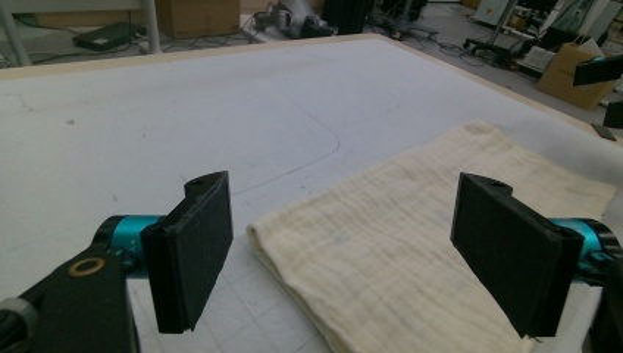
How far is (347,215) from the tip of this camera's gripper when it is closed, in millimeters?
113

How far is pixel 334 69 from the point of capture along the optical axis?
43.6 cm

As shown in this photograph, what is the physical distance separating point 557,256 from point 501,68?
3521 millimetres

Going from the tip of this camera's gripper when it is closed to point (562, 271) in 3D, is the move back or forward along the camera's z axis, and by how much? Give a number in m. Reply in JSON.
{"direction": "back", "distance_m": 0.051}

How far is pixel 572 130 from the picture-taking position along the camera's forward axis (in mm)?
414

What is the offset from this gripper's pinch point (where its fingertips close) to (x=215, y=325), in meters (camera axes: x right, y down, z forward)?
(-0.056, 0.064, 0.038)

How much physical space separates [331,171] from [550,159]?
0.26 m

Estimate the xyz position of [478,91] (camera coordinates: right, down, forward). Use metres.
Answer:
(0.245, -0.125, 0.468)

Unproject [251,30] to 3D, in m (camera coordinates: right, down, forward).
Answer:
(-0.464, -1.133, 2.462)

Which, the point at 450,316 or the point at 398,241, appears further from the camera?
the point at 398,241

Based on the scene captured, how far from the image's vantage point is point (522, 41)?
10.656ft

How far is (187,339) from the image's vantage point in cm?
14.5

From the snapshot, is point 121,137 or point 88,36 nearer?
point 121,137

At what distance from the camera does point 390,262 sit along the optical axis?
0.653 ft

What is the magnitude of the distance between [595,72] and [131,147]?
45.4 centimetres

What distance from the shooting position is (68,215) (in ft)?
0.61

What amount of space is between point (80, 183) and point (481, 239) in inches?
9.10

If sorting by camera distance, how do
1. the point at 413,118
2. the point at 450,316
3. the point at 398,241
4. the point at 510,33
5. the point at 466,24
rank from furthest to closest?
1. the point at 466,24
2. the point at 510,33
3. the point at 413,118
4. the point at 398,241
5. the point at 450,316

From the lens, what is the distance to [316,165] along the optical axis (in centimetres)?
26.3

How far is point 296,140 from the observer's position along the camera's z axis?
287mm

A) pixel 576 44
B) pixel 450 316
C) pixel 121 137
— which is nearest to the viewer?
pixel 450 316

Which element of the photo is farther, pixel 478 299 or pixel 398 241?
pixel 398 241

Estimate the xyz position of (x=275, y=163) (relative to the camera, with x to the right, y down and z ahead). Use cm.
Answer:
(-2.9, -1.0, 25.6)

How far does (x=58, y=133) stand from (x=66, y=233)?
10.7cm

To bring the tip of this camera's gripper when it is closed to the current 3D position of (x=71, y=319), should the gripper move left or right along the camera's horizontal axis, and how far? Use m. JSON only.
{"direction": "left", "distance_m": 0.047}

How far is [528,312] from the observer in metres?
0.07

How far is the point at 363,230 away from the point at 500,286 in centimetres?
13.9
